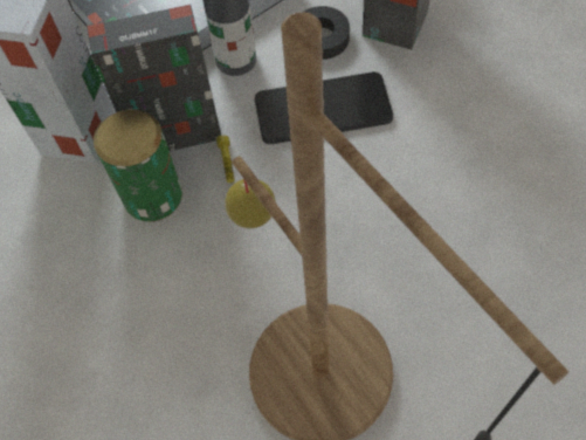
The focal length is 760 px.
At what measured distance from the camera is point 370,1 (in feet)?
2.866

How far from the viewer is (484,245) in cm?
79.0

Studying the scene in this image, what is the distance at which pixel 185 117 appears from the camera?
32.18 inches

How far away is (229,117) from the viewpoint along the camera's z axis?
0.883m

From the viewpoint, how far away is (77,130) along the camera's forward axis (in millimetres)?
805

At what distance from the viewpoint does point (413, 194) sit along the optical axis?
0.823 m

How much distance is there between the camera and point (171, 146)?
85.7 cm

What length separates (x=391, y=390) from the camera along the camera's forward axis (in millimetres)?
712

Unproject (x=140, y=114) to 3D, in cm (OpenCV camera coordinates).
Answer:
(-14.8, -10.3, 74.0)

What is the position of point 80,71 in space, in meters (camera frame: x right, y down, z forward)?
(-0.220, -0.153, 0.784)

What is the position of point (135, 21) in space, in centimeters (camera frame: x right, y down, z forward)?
(-15.0, -18.8, 71.9)

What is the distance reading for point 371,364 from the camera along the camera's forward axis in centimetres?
72.2
